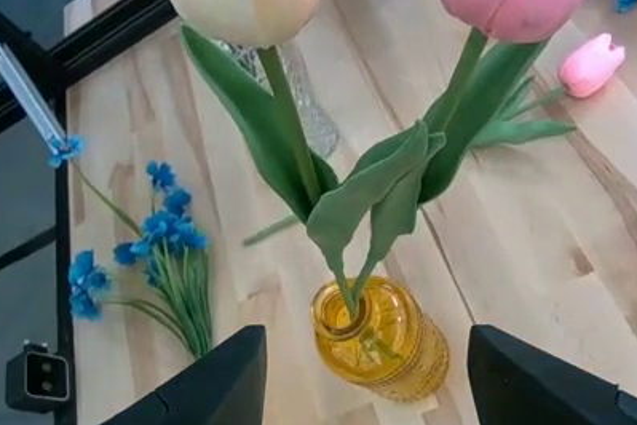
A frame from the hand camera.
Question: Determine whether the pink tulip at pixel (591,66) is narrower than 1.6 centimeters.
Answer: Nope

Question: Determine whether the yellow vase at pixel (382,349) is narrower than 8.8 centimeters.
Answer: Yep

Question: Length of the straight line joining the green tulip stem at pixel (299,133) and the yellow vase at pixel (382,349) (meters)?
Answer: 0.163 meters

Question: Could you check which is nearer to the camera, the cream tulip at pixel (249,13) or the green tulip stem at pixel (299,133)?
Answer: The cream tulip

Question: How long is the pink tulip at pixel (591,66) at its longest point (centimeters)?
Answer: 4.4 centimeters

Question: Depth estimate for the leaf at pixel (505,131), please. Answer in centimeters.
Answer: 40.1 centimeters

